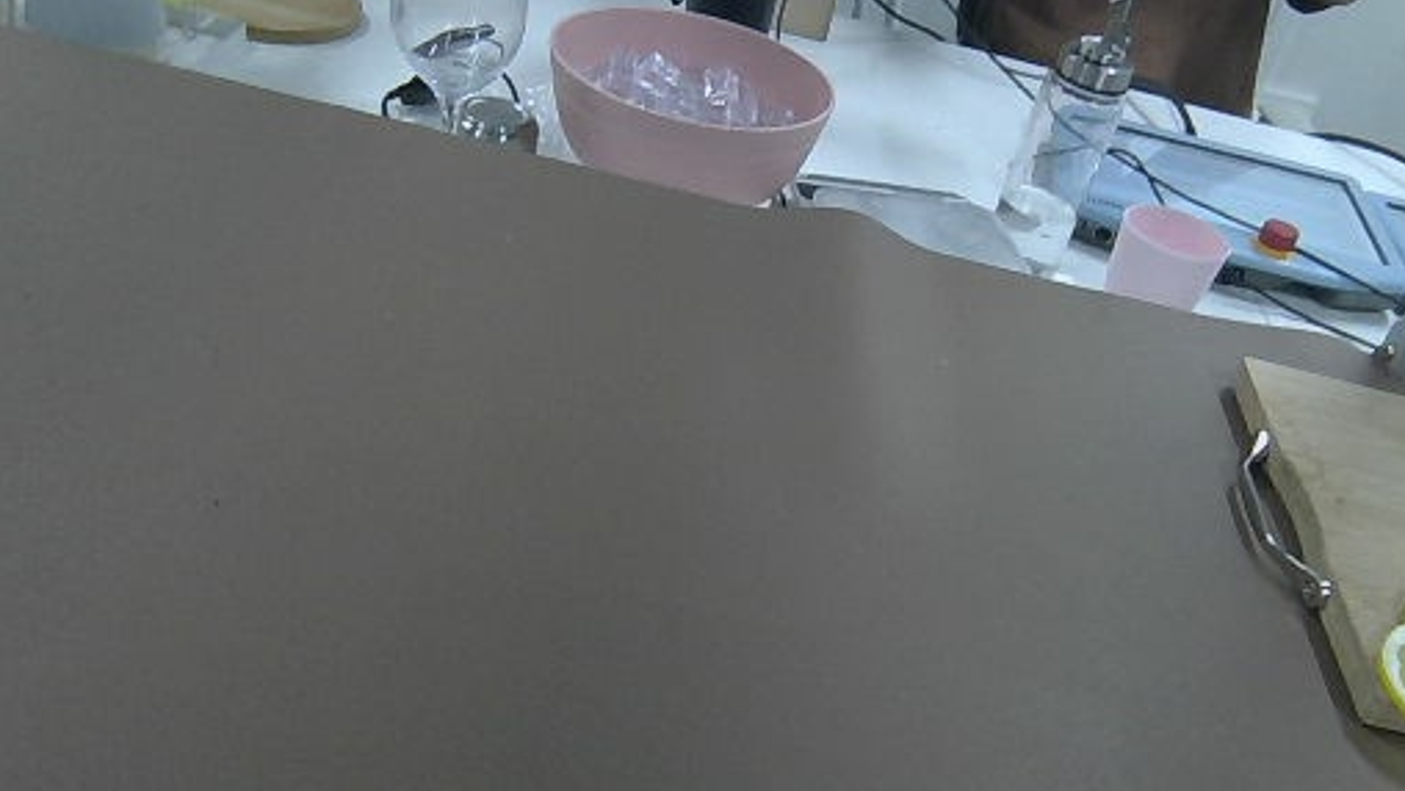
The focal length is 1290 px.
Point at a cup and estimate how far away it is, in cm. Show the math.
Pixel: (1165, 261)
Edges: (1117, 243), (1219, 268)
Apparent size = √((1219 - 1117)² + (268 - 243)²) = 105 px
Physical size ≈ 6.9 cm
Distance from the camera = focal length · physical size / apparent size = 1290 · 6.9 / 105 = 84.8 cm
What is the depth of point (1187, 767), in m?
0.450
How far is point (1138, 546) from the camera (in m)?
0.547
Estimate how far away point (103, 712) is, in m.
0.368
